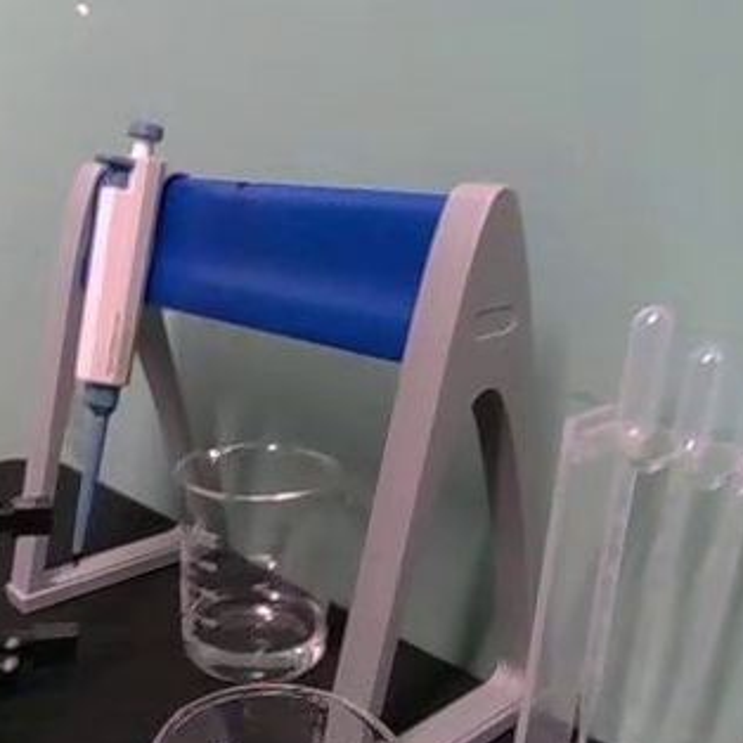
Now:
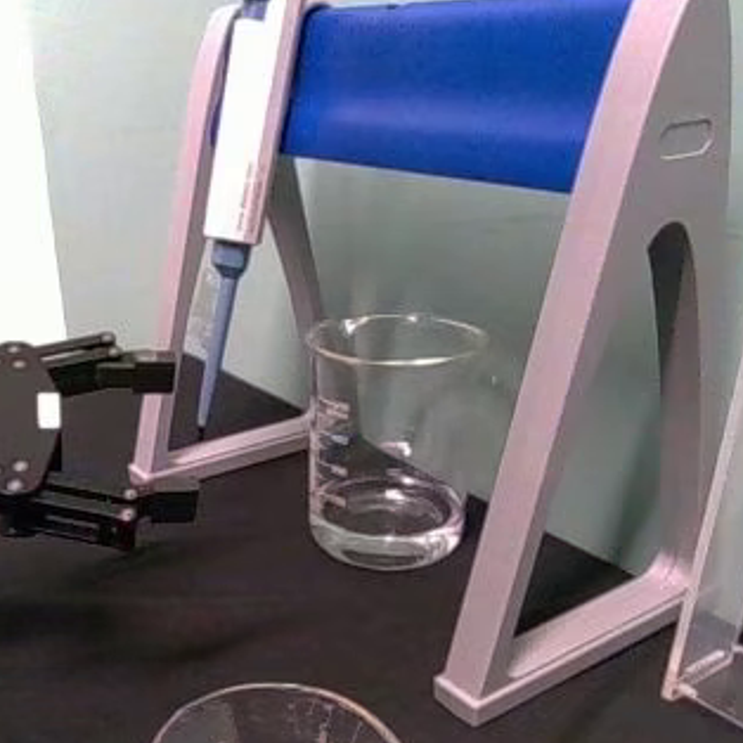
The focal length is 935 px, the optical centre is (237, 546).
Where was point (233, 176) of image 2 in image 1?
[102, 323]
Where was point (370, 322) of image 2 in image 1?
[234, 452]
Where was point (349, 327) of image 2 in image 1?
[214, 456]
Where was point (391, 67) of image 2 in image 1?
[243, 238]
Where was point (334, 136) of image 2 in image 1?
[194, 292]
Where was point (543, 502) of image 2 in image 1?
[391, 634]
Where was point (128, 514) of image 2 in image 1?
[11, 663]
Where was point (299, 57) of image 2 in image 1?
[160, 222]
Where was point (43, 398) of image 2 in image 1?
out of view
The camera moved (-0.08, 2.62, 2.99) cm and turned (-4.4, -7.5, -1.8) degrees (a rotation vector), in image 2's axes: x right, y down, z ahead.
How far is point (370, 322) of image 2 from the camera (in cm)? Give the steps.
Match in image 1: (234, 452)
Lens distortion: small
With the camera's turn undone = (234, 452) rotated by (4.4, 7.5, 1.8) degrees = (362, 379)
Disparity in y = 379 - 322 = 57 px
Pixels from centre = 379 - 546 = -167 px
Depth = (focal length · move down - pixels from centre · move ahead) / disparity = (935 · 2.62 - (-167) · 2.99) / 57 = (2449.7 - (-499.33)) / 57 = 2949.03 / 57 = 51.7 cm
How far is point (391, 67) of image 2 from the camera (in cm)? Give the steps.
Match in image 1: (243, 238)
Lens distortion: small
With the camera's turn undone = (243, 238) rotated by (4.4, 7.5, 1.8) degrees = (380, 155)
Disparity in y = 155 - 67 = 88 px
Pixels from centre = 155 - 546 = -391 px
Depth = (focal length · move down - pixels from centre · move ahead) / disparity = (935 · 2.62 - (-391) · 2.99) / 88 = (2449.7 - (-1169.09)) / 88 = 3618.79 / 88 = 41.1 cm
